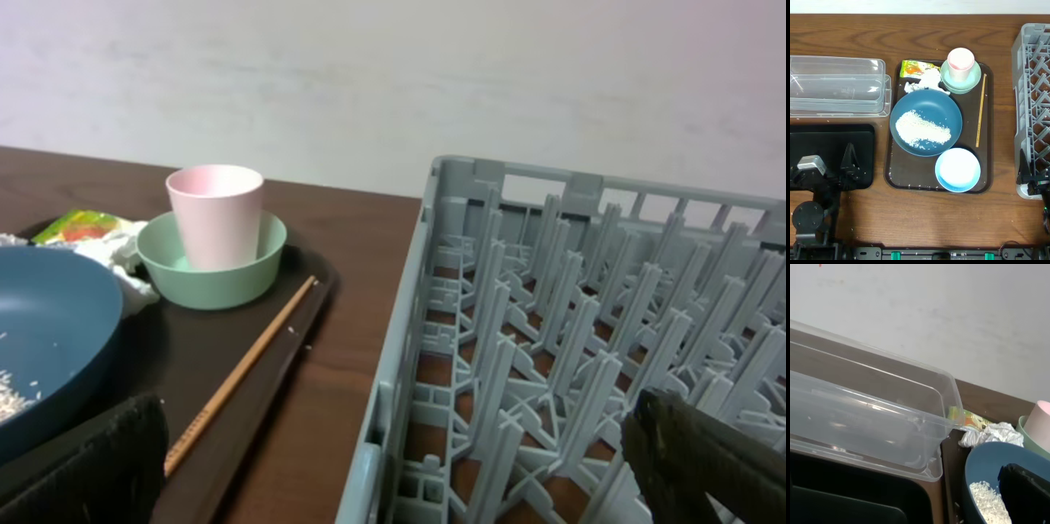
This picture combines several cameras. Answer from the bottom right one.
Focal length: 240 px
Q1. Please tell me the depth of the tub at (821,401) as seen from the camera.
A1. 25.4 cm, roughly.

Q2. Work out how far the black tray at (842,480) is from the camera's viewpoint.
A2. About 24.2 cm from the camera.

Q3. What's the range from the camera to the spot at (968,297)?
A3. Close to 54.9 cm.

